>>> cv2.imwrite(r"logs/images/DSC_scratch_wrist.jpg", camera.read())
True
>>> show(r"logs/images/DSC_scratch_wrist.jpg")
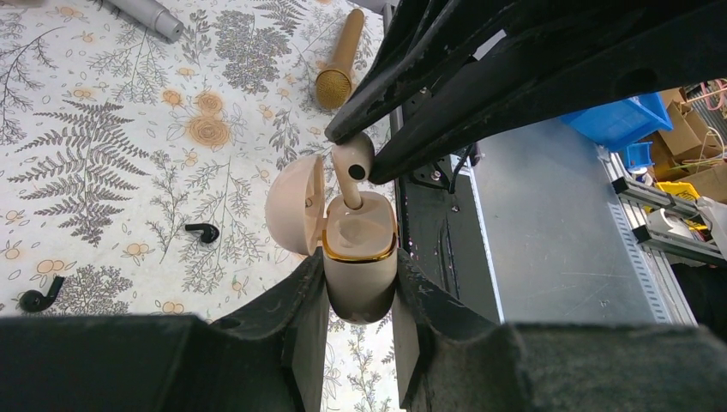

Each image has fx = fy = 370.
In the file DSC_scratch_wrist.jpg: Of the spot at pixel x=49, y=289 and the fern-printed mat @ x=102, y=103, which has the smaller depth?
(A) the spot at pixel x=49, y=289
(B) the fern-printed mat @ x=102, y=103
(A) the spot at pixel x=49, y=289
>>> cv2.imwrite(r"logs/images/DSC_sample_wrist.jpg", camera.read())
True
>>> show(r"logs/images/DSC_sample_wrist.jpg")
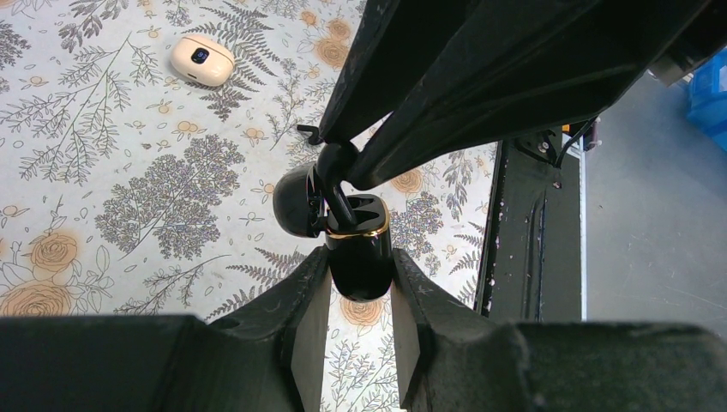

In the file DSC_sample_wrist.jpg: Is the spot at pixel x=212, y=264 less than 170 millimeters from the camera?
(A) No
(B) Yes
(A) No
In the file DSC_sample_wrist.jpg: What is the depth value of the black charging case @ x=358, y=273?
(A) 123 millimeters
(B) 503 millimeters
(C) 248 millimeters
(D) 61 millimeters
(A) 123 millimeters
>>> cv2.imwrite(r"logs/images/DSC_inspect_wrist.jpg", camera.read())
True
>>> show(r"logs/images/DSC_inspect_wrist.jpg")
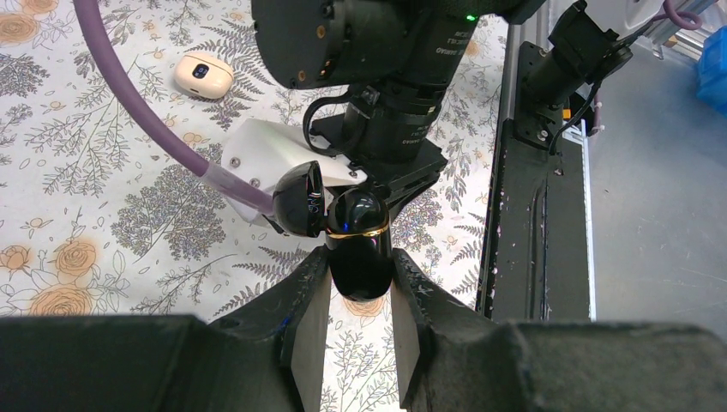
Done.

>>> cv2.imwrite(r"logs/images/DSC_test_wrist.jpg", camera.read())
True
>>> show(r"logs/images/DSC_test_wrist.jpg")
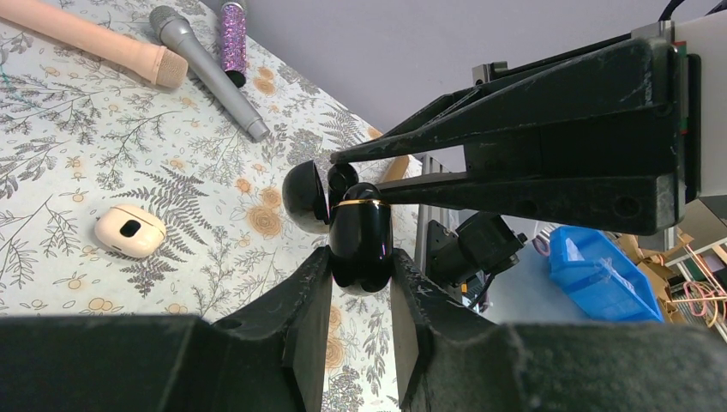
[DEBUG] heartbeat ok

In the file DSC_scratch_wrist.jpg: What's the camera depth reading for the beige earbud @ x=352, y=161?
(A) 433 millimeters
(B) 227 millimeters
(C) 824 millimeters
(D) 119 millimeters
(D) 119 millimeters
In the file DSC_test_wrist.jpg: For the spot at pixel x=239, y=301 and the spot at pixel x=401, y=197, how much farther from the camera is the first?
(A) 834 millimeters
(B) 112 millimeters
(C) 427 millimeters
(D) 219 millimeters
(D) 219 millimeters
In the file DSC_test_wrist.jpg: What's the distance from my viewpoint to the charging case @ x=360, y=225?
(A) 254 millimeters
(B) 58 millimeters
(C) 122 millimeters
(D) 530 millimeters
(C) 122 millimeters
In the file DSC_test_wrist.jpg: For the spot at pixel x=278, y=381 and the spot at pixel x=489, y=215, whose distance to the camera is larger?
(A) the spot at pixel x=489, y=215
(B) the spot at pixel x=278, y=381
(A) the spot at pixel x=489, y=215
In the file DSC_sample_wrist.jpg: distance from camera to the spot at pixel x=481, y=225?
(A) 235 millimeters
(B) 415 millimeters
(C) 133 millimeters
(B) 415 millimeters
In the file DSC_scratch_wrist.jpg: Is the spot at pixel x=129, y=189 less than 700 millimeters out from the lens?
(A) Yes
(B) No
(A) Yes
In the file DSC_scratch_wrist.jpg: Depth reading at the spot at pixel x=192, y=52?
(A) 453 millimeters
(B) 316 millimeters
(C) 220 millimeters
(A) 453 millimeters
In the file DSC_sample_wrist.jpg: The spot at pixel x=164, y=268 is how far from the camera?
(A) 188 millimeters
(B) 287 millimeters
(B) 287 millimeters
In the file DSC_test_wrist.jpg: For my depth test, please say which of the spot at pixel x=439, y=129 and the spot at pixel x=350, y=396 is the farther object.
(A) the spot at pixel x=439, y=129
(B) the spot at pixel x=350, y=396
(B) the spot at pixel x=350, y=396
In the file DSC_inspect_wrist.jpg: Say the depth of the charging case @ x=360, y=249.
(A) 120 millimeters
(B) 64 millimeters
(A) 120 millimeters
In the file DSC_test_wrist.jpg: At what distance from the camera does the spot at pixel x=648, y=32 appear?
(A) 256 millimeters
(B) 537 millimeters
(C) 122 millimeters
(C) 122 millimeters
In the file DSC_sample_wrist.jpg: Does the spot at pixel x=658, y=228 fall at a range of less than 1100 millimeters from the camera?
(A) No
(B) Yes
(B) Yes
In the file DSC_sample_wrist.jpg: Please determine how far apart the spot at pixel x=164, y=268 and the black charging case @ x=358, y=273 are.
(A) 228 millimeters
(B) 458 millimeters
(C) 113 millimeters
(A) 228 millimeters
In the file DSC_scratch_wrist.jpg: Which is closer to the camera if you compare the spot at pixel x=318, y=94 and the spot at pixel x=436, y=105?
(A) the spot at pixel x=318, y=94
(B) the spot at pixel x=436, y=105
(B) the spot at pixel x=436, y=105
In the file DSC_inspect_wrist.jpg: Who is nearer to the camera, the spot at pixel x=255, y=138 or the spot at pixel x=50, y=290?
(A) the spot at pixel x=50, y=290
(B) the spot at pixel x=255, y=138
(B) the spot at pixel x=255, y=138
